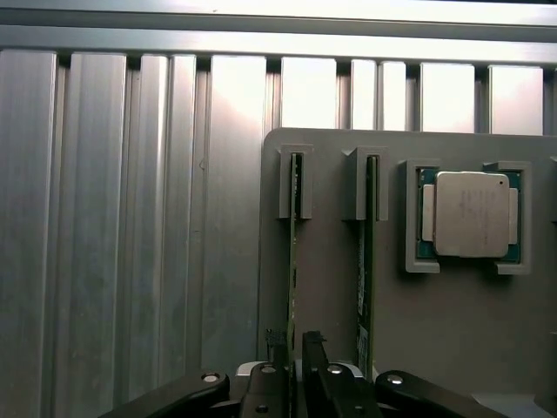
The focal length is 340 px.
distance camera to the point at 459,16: 7.7 inches
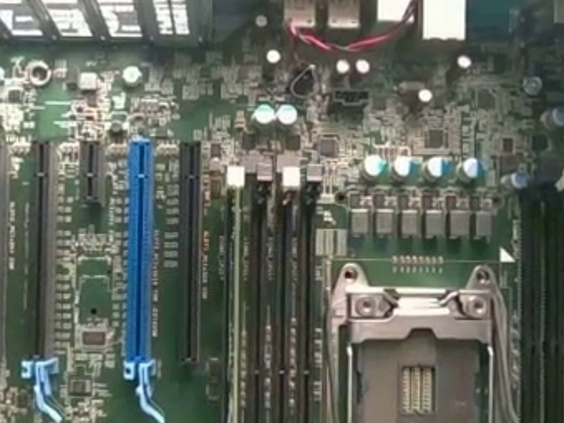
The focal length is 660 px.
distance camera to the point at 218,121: 11.0 inches
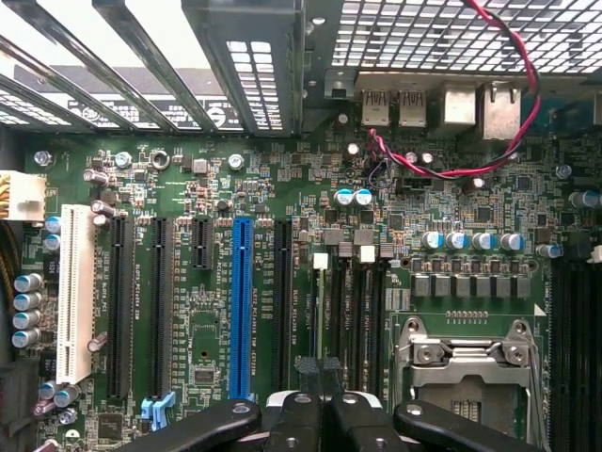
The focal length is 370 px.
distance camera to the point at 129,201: 7.5 inches
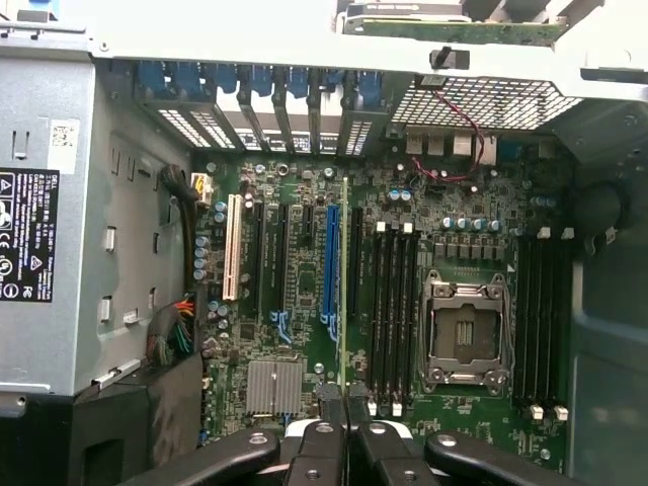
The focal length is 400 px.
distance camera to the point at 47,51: 7.5 inches
